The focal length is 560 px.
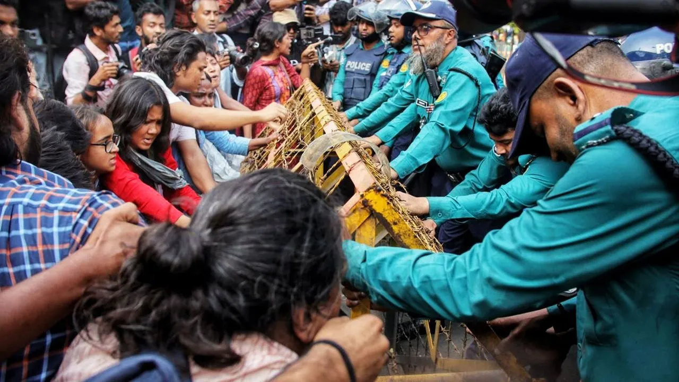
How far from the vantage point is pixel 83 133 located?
2689mm

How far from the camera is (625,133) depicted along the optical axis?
4.53ft

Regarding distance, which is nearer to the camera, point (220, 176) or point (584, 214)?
point (584, 214)

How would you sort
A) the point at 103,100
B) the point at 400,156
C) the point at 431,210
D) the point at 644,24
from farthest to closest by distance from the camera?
the point at 103,100 > the point at 400,156 > the point at 431,210 > the point at 644,24

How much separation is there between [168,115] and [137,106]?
208 millimetres

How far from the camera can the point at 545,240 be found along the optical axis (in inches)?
58.0

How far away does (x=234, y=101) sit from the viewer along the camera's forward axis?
18.0 ft

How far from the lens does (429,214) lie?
9.68 ft

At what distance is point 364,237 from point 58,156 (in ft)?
4.81

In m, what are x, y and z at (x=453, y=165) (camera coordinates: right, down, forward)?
(0.85, -0.19, 4.17)

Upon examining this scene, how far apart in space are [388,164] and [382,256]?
100 centimetres

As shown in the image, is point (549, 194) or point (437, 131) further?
point (437, 131)

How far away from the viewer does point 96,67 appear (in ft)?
16.0

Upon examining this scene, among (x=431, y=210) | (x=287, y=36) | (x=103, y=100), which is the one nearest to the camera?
(x=431, y=210)

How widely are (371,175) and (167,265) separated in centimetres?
99

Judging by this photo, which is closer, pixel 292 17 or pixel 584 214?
pixel 584 214

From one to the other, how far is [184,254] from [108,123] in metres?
2.05

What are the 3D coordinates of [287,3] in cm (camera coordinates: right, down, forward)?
(-72, -256, 768)

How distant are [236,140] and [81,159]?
65.3 inches

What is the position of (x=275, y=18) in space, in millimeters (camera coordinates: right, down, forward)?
(-864, -2315, 7508)

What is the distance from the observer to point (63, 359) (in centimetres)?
127

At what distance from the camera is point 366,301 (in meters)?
1.82

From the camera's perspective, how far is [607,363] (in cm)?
159
